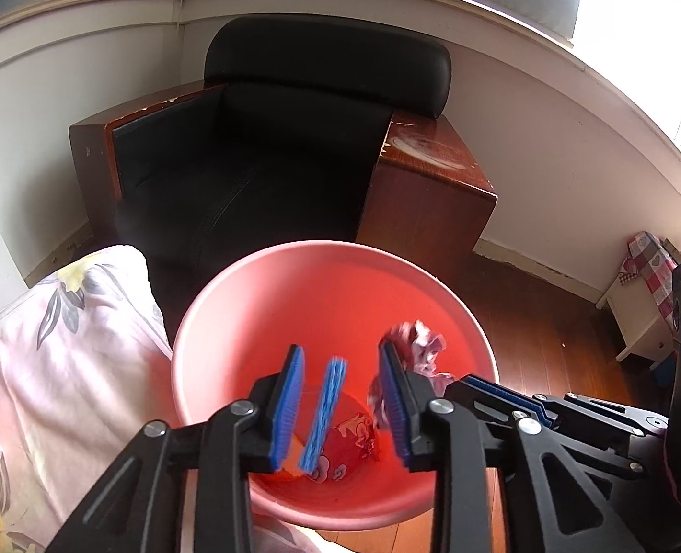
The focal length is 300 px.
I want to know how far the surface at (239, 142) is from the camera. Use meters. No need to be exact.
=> 0.82 m.
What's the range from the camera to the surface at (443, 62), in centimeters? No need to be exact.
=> 68 cm.
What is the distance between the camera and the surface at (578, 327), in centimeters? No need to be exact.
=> 104 cm.
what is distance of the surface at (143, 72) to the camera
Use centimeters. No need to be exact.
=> 80 cm.
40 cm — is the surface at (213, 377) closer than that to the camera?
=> Yes.
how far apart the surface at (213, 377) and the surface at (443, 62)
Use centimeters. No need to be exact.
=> 95 cm.
